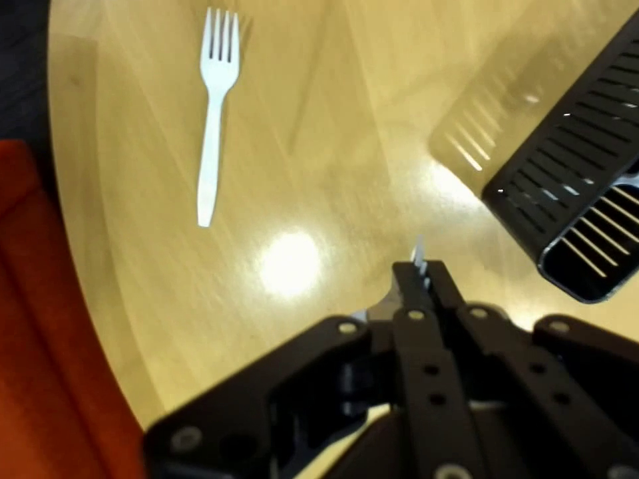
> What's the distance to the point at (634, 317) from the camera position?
0.468 meters.
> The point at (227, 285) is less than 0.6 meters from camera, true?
Yes.
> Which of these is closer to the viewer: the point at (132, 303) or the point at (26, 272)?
The point at (132, 303).
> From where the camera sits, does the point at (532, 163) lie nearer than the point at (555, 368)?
No.
